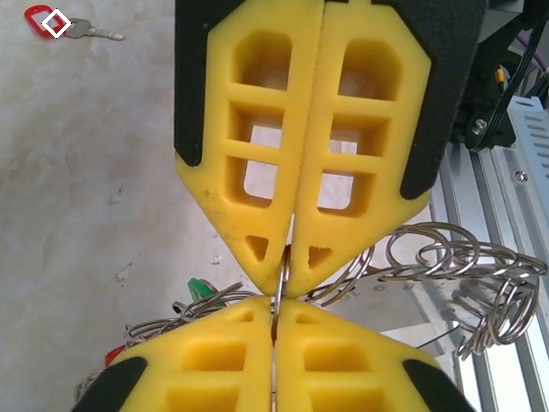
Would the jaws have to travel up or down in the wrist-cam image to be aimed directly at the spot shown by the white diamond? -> Up.
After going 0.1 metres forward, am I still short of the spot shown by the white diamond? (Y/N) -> Y.
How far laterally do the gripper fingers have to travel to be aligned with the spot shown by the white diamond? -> 0.188 metres to the left.
